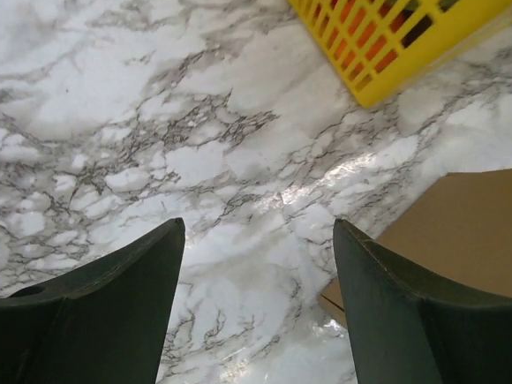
Taking the box at pixel (478, 229) as the starting point, is the yellow basket at pixel (387, 25) up or down in the frame? Answer in JSON.
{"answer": "up"}

to line up with the box at pixel (478, 229), should the gripper go left or right? Answer in JSON.
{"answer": "right"}

Which way, left or right, should the yellow basket at pixel (387, 25) be dragged across the image to reach the box at pixel (478, 229)? Answer in JSON.
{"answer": "right"}

After the gripper moves 100 mm in its pointing direction, are the fingertips short of the point level with the box at pixel (478, 229)? Answer in JSON.
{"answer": false}

